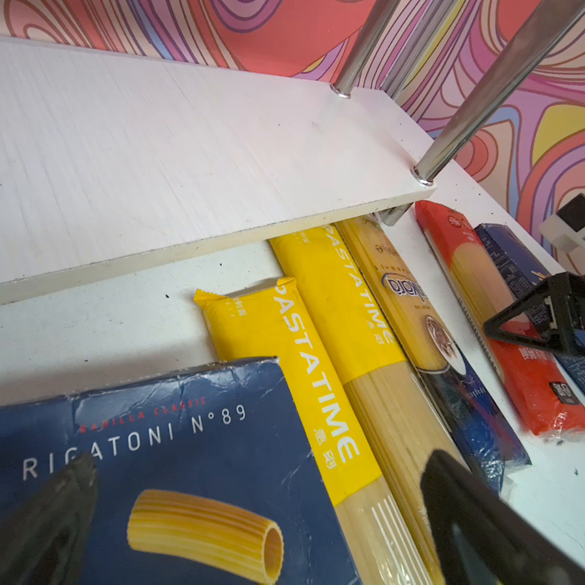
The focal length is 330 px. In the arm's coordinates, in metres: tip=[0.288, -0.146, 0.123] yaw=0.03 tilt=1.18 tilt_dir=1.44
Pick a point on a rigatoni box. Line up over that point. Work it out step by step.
Rigatoni box: pixel (166, 440)
Going straight down, the gripper lands at: (210, 503)
Error right in the image ≈ -0.020 m
Error up in the image ≈ 0.020 m
Image right, in the arm's axes = (cos(yaw), sin(yaw)) = (cos(0.03), sin(0.03)) = (1.000, 0.030)
Image up, in the arm's axes = (-sin(yaw), cos(yaw)) = (-0.030, 1.000)
Move = error right × image right + error up × image up = -0.020 × (1.000, 0.030) + 0.020 × (-0.030, 1.000) = (-0.021, 0.019) m
Goal = tip + move = (0.288, -0.146) + (-0.021, 0.019) = (0.267, -0.127) m
Distance to move = √((-0.021)² + 0.019²) = 0.028 m
Lined up before the move (within 0.02 m)? 0.028 ≥ 0.02, so no
